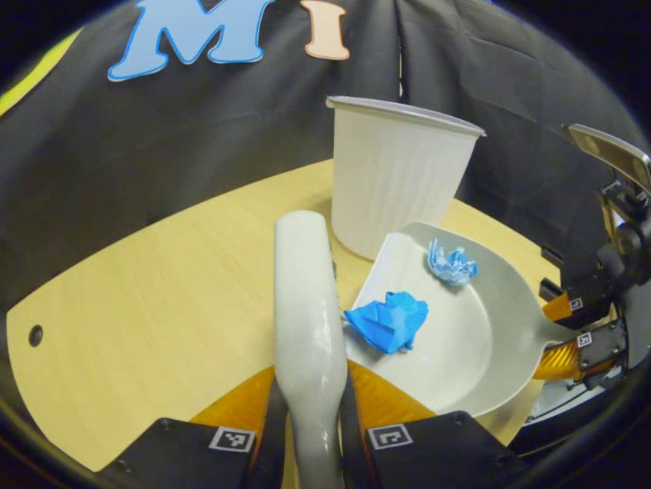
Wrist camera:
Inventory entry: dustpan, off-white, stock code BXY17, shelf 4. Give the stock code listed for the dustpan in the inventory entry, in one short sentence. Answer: The dustpan's stock code is BXY17.
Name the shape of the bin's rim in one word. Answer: Round
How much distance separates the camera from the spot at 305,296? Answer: Measured from the camera, the spot at 305,296 is 127 millimetres away.
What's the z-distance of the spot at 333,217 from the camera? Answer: Along the camera's viewing axis, the spot at 333,217 is 421 millimetres out.
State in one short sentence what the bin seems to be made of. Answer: The bin seems to be made of plastic.
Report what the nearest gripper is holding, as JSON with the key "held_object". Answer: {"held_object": "a pale, off-white handle"}
